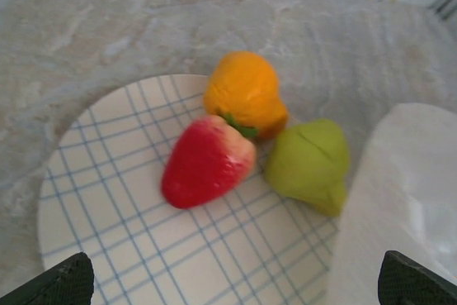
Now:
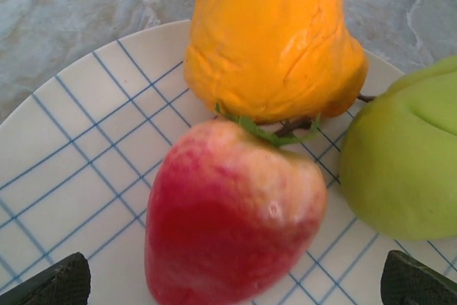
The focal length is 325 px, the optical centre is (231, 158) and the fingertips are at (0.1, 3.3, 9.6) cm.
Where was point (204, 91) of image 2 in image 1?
[212, 102]
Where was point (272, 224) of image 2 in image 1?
[230, 153]
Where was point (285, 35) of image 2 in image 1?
[251, 88]
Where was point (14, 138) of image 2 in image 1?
[110, 103]
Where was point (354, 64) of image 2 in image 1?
[279, 113]
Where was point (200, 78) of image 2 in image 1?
[212, 97]
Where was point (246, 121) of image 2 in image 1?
[228, 117]
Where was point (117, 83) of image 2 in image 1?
[164, 95]
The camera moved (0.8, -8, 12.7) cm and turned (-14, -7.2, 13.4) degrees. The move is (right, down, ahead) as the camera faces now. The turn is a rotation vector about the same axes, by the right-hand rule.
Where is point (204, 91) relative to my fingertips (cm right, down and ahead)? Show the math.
Same point in image 1: (212, 102)
Lens distortion: small
With the camera's turn undone = (212, 102) rotated by (14, 7.2, -13.4) degrees = (230, 17)
Shift in y = 17 - 91 = -74 px
Pixels from centre = 17 - 158 = -141 px
Depth = (focal length * move down - pixels from centre * move ahead) / shift = (325 * (-8) - (-141) * 12.7) / (-74) = (-2600 - (-1790.7)) / (-74) = -809.3 / (-74) = 10.9 cm
Right of the camera = (x - centre x) * depth / focal length = (204 - 231) * 10.9 / 325 = -0.9 cm
Down from the camera = (y - centre y) * depth / focal length = (91 - 158) * 10.9 / 325 = -2.2 cm
From the fingertips = (right, down, depth) - fingertips = (-0.9, -2.2, 10.9) - (0.1, 3.3, 9.6) = (-1.0, -5.5, 1.3) cm
Between the fingers? no
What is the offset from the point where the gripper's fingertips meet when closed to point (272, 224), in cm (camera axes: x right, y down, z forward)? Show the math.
Same point in image 1: (230, 153)
Lens distortion: small
With the camera's turn undone = (230, 153) rotated by (14, 7.2, -13.4) degrees = (261, 67)
Shift in y = 67 - 224 = -157 px
Pixels from centre = 67 - 158 = -91 px
Depth = (focal length * move down - pixels from centre * move ahead) / shift = (325 * (-8) - (-91) * 12.7) / (-157) = (-2600 - (-1155.7)) / (-157) = -1444.3 / (-157) = 9.2 cm
Right of the camera = (x - centre x) * depth / focal length = (272 - 231) * 9.2 / 325 = 1.2 cm
Down from the camera = (y - centre y) * depth / focal length = (224 - 158) * 9.2 / 325 = 1.9 cm
From the fingertips = (right, down, depth) - fingertips = (1.2, 1.9, 9.2) - (0.1, 3.3, 9.6) = (1.1, -1.4, -0.4) cm
Between the fingers? maybe
